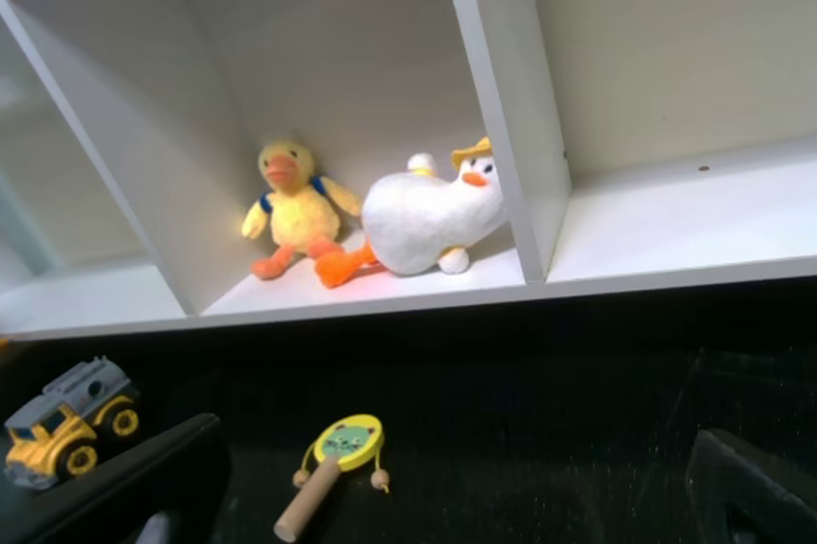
How should I move — left/right, up/down — so the gripper aims at the small yellow rattle drum at 348,445? Answer: Left 84 millimetres; down 191 millimetres
Which is in closer range of the fingertips, the white goose plush at 428,216 or the yellow duck plush at 304,221? Answer: The white goose plush
Is the gripper going to be short of the small yellow rattle drum at 348,445 even after moving 400 millimetres in the direction it points? Answer: No
